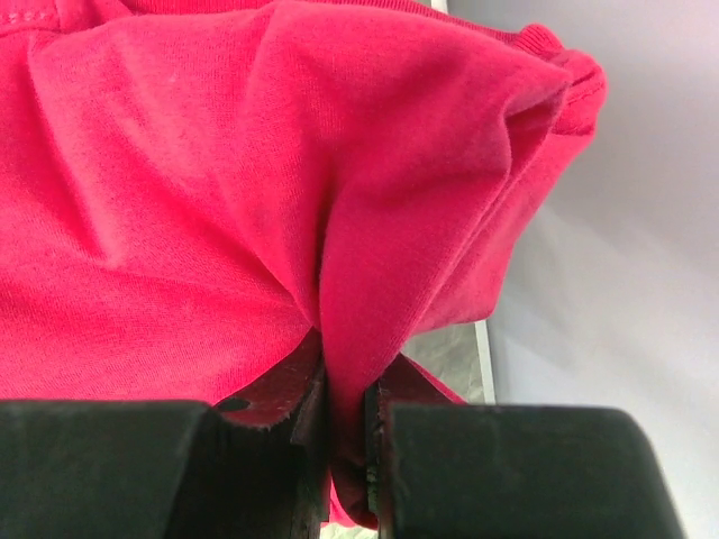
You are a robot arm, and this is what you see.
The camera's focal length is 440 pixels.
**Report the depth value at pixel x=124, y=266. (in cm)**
12.2 centimetres

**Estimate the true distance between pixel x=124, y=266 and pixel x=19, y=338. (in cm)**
3.8 centimetres

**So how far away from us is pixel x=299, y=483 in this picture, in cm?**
6.4 centimetres

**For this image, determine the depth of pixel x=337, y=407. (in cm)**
10.1 centimetres

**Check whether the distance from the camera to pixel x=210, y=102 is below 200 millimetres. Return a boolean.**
True

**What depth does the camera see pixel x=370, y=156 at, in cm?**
11.1 centimetres

